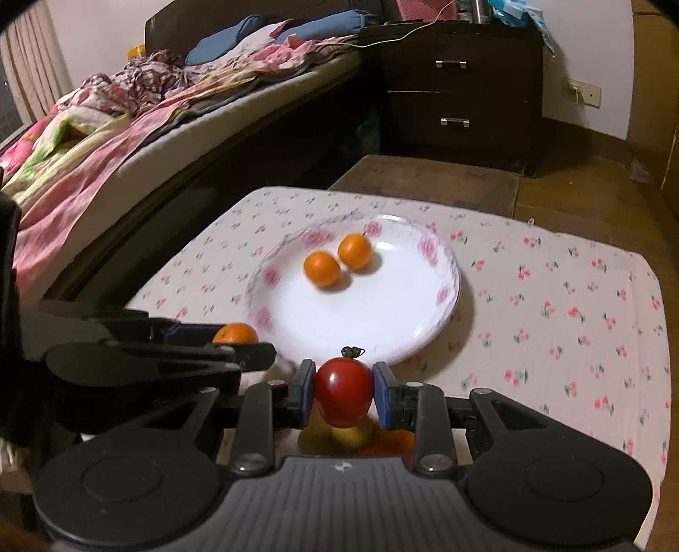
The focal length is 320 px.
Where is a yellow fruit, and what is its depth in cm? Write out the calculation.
Position in the image: (354, 252)
Edges: (343, 239), (368, 263)
Size in pixels = sqrt((368 - 343)^2 + (263 - 239)^2) = 35 px
Actual size: about 3.3 cm
Distance from the camera = focal length * actual size / size in pixels = 320 * 3.3 / 35 = 30.2 cm
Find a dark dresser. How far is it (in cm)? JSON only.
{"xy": [461, 87], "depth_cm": 75.8}
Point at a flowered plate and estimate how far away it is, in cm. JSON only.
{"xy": [387, 309], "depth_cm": 27.3}
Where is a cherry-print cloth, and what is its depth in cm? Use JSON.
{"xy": [557, 322], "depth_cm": 22.9}
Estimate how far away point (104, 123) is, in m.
0.42
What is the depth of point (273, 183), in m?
0.63
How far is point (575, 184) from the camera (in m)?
0.82
